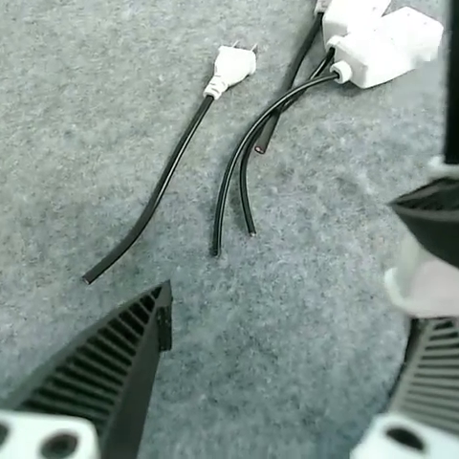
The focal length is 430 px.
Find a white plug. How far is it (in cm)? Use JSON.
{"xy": [372, 56], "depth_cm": 21.8}
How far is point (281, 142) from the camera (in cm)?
23.0
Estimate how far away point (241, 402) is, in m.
0.17
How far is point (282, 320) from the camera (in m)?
0.19
